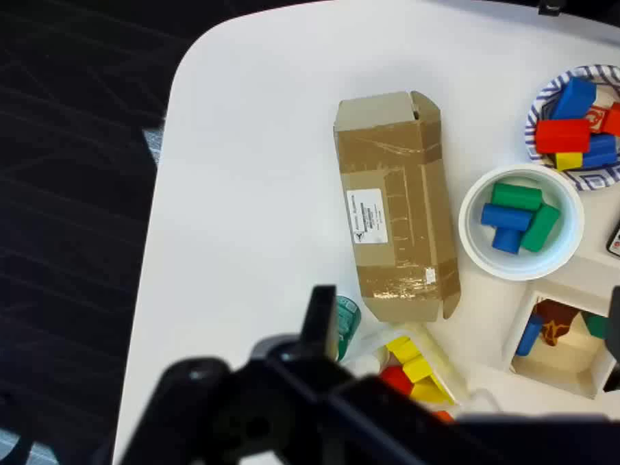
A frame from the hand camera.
Q: How wide must the gripper open to fit around the taped cardboard box at pixel (x=403, y=216)? Give it in meters. A rough figure will do. Number only.
A: 0.14
Q: The taped cardboard box at pixel (x=403, y=216) length? Give it in meters. A rough figure will do. Number only.
A: 0.31
Q: the depth at the taped cardboard box at pixel (x=403, y=216)? Give it in meters. A rough figure will do. Number only.
A: 0.66
Q: From where this photo was taken, how far away is the open square box at pixel (x=561, y=361)? Give it in meters. A rough figure will do. Number only.
A: 0.74
